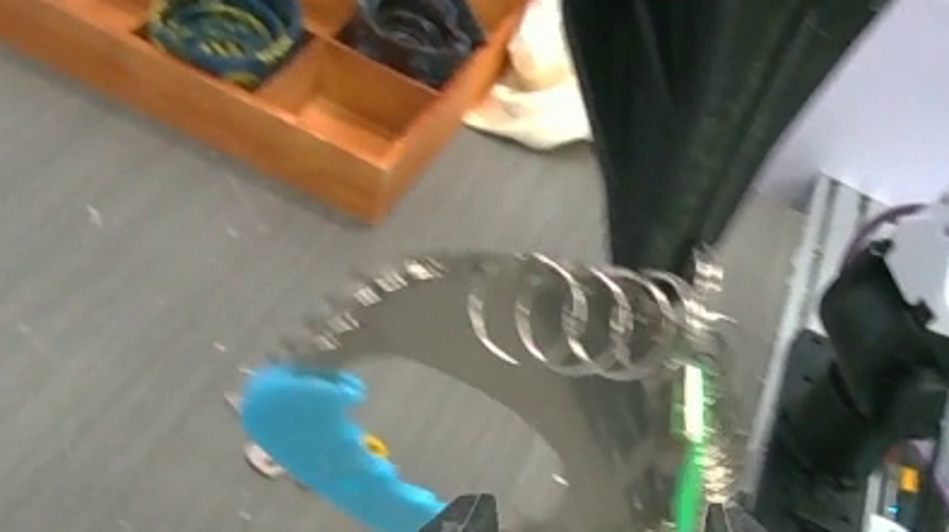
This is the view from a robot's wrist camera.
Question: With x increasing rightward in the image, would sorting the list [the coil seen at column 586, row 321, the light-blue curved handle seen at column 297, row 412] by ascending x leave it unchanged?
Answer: no

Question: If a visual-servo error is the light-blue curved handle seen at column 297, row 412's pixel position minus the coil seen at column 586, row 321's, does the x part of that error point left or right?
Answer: left

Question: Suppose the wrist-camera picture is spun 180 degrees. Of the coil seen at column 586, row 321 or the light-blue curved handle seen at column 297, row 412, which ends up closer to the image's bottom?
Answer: the coil

